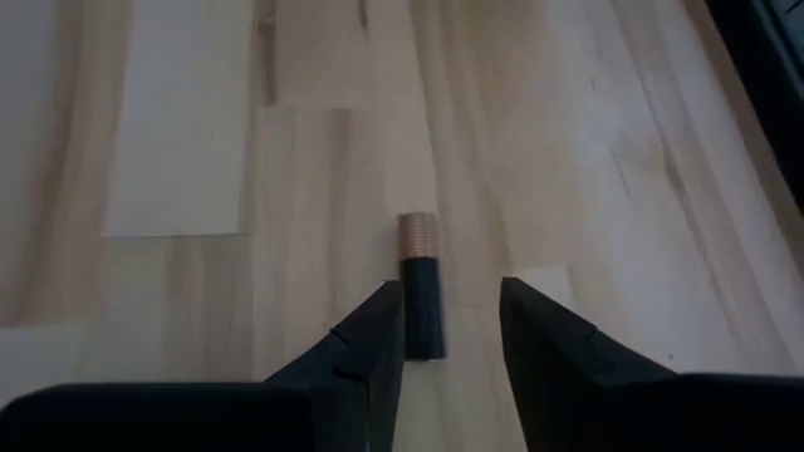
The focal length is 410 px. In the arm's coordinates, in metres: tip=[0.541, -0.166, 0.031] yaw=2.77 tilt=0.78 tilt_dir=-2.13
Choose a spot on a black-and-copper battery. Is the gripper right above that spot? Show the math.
Black-and-copper battery: at (425, 349)
Where the gripper would land: (424, 314)
Offset right in the picture ≈ 0.000 m
Offset up in the picture ≈ -0.011 m
Picture right, in the arm's axes = (cos(yaw), sin(yaw)) = (cos(2.77), sin(2.77)) = (-0.932, 0.363)
Picture up, in the arm's axes = (-sin(yaw), cos(yaw)) = (-0.363, -0.932)
Move = offset right × picture right + offset up × picture up = 0.000 × (-0.932, 0.363) + (-0.011) × (-0.363, -0.932) = (0.004, 0.010) m
New position = tip + move = (0.541, -0.166) + (0.004, 0.010) = (0.545, -0.156) m
Length of the move = √(0.004² + 0.010²) = 0.011 m
Lined up (within 0.02 m)? 0.011 < 0.02, so yes
